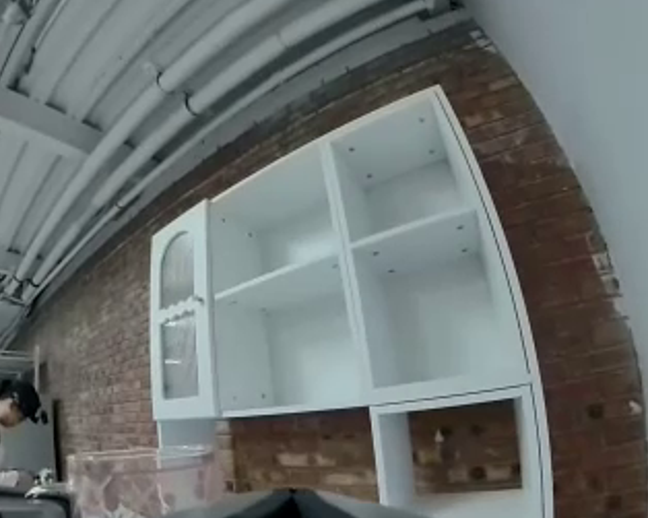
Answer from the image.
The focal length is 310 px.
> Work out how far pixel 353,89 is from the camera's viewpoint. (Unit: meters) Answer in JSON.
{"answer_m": 1.294}
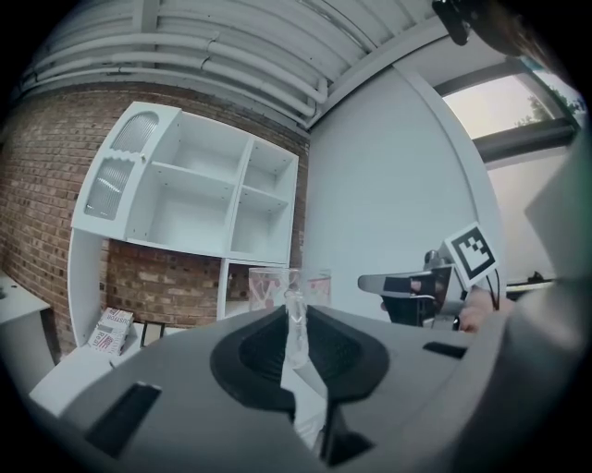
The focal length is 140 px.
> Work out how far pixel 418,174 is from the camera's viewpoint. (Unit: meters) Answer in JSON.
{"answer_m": 0.536}
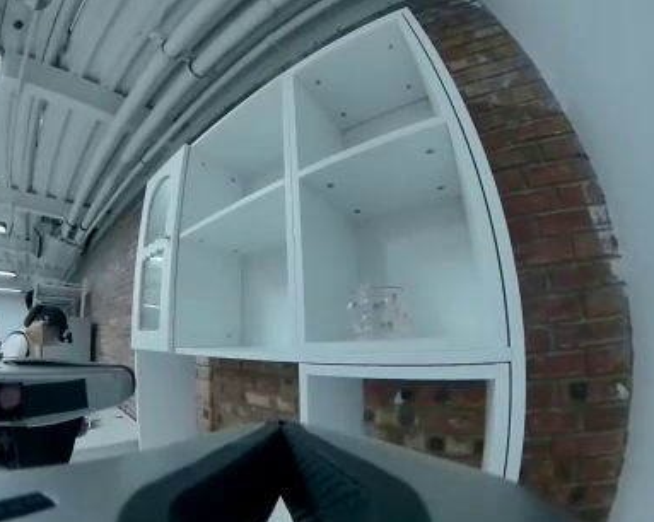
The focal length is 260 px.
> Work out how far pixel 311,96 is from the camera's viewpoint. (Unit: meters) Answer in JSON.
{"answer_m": 0.616}
